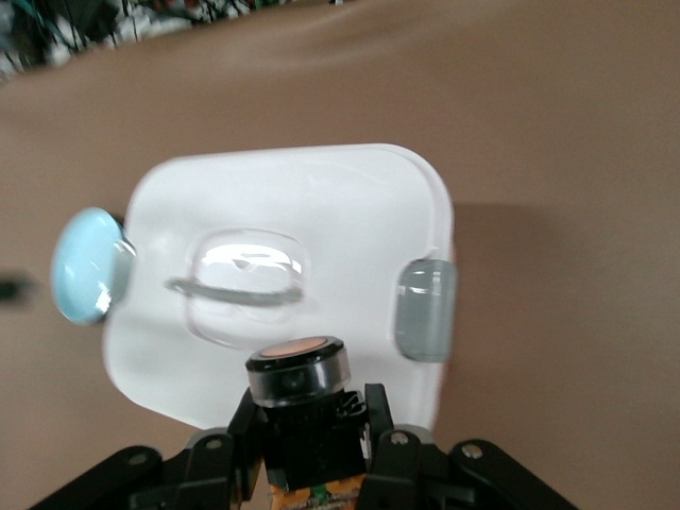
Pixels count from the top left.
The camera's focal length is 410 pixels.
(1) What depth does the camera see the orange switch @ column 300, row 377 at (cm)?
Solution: 12.7
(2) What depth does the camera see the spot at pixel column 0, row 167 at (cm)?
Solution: 85.4
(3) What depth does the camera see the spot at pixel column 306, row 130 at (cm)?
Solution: 51.8
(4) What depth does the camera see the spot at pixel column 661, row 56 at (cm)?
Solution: 36.0
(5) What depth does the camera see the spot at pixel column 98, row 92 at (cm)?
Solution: 73.3
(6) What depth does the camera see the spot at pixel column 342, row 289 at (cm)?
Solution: 29.2
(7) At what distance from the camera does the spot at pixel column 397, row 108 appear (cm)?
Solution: 46.7
